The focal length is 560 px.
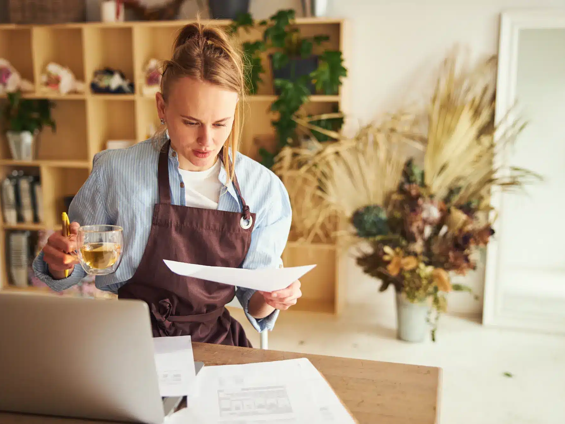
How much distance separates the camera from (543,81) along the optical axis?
324cm

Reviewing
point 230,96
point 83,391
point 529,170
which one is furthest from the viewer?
point 529,170

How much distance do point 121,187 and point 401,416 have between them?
90 centimetres

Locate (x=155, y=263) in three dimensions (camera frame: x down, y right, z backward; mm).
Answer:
(131, -321, -1421)

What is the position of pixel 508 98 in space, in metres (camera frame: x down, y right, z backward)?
(-0.66, 1.31, -3.26)

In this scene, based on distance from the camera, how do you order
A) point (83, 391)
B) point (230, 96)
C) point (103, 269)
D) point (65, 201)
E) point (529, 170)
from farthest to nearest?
point (65, 201) > point (529, 170) > point (230, 96) > point (103, 269) > point (83, 391)

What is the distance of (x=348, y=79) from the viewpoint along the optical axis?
3.45m

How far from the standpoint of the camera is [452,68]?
10.6ft

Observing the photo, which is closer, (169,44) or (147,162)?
(147,162)

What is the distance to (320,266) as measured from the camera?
3.79 metres

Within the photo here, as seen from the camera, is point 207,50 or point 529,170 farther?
point 529,170

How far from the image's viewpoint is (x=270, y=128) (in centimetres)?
368

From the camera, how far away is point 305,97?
3254 millimetres

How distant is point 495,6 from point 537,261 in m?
1.52

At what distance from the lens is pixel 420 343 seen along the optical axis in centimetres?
313

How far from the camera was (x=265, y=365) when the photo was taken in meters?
1.12

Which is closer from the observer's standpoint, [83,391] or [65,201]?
[83,391]

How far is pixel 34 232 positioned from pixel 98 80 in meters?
1.30

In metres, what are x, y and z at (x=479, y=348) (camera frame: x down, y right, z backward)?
(0.75, 1.07, -3.08)

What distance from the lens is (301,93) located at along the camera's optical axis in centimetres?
324

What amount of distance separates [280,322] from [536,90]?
203cm

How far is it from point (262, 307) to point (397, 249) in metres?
1.61

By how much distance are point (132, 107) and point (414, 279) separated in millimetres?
2267
